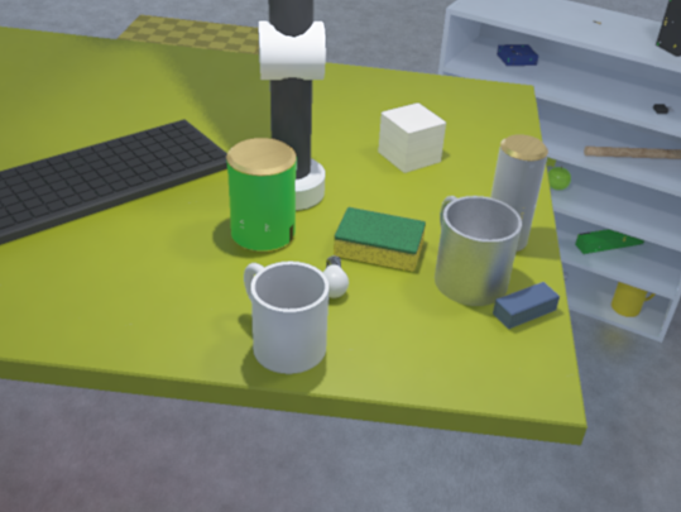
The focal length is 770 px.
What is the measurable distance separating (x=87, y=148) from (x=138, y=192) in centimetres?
11.8

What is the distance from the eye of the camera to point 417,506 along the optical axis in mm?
1595

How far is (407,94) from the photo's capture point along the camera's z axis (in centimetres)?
122.1

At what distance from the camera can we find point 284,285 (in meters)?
0.760

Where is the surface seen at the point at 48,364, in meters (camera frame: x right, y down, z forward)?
(-0.270, 0.101, 0.741)

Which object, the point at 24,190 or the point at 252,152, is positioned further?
the point at 24,190

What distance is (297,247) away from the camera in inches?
35.23

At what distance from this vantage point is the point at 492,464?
1.682 m

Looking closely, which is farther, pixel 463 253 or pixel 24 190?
pixel 24 190

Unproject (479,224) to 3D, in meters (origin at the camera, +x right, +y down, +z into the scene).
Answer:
(0.156, -0.035, 0.856)

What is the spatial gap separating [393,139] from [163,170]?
0.982 feet

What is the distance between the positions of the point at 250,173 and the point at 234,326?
161 mm

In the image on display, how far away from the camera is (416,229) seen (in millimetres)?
880

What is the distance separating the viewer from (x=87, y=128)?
1.087m

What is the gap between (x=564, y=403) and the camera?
72.0 cm

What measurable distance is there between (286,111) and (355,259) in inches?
7.34
